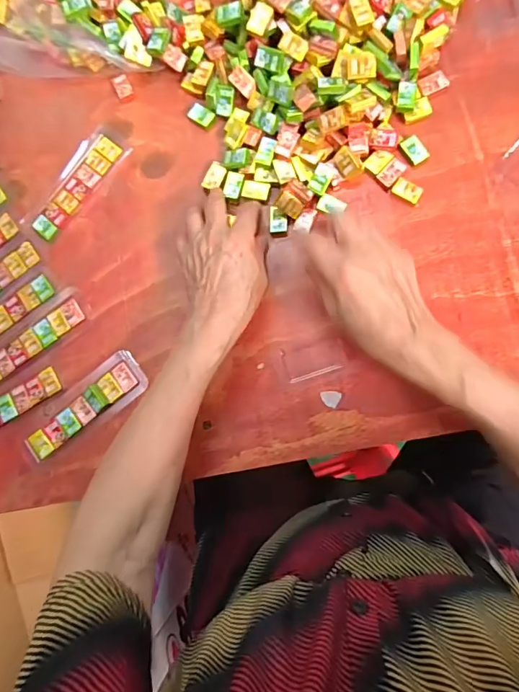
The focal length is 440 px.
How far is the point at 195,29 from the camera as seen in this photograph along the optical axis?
43.2 cm

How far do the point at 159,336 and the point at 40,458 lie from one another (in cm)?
16.3

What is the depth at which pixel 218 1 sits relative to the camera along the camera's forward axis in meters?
0.421

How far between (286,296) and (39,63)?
37.0 centimetres

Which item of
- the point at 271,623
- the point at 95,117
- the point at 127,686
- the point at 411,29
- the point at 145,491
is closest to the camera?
the point at 127,686

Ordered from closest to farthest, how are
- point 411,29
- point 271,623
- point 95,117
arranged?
point 271,623 < point 411,29 < point 95,117

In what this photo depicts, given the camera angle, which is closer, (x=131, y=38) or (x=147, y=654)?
(x=147, y=654)

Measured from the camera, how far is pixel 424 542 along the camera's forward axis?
0.412 m

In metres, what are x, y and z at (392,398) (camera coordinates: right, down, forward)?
(0.119, 0.047, 0.394)

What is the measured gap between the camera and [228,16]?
41.1cm

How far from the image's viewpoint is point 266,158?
419mm

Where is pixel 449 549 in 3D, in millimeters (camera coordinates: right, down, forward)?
(178, 191, 412)

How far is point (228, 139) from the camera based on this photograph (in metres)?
0.426

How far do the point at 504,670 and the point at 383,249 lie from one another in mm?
262

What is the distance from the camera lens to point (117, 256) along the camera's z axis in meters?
0.442

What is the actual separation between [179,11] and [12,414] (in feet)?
1.413

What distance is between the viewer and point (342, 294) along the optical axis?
31.7 cm

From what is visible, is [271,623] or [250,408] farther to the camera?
[250,408]

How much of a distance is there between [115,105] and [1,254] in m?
0.195

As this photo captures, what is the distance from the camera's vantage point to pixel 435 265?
1.319ft

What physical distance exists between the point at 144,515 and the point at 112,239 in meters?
0.271

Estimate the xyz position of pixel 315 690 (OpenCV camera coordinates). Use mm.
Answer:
(30, 186, 237)

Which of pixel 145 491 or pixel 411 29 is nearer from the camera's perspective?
pixel 145 491
